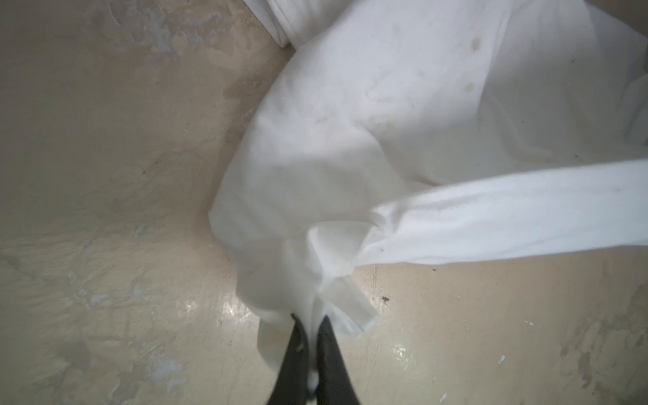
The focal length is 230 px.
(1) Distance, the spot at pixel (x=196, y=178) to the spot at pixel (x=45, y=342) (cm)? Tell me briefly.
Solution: 13 cm
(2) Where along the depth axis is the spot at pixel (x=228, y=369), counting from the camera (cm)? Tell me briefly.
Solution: Looks like 17 cm.
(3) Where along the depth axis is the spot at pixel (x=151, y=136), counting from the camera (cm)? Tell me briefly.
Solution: That's 14 cm.
